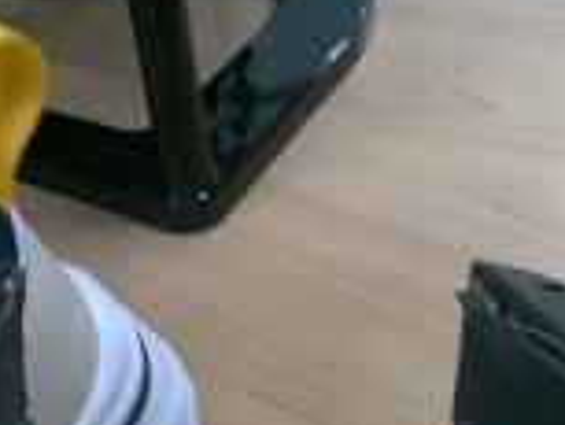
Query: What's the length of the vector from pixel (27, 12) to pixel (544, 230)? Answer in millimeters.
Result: about 265 mm
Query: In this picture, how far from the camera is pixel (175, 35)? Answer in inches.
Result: about 8.7 in
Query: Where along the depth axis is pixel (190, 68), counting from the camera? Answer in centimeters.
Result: about 23.1 cm
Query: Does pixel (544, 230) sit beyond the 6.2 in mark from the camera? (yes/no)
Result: yes
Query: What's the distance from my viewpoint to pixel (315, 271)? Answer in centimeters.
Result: about 24.4 cm
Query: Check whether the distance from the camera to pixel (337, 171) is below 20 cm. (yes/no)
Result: no
